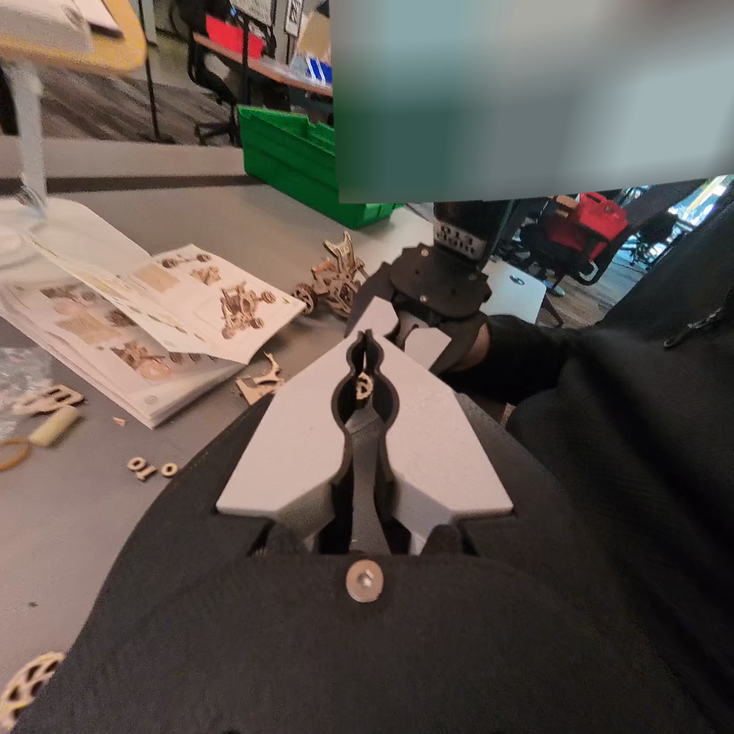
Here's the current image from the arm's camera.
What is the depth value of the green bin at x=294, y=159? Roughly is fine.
It's about 22 in away.
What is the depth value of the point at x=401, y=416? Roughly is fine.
It's about 3 in away.
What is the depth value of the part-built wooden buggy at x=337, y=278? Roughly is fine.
It's about 13 in away.
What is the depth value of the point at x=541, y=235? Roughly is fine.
It's about 77 in away.
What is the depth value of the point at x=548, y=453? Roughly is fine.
It's about 8 in away.
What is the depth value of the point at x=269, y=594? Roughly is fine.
It's about 2 in away.
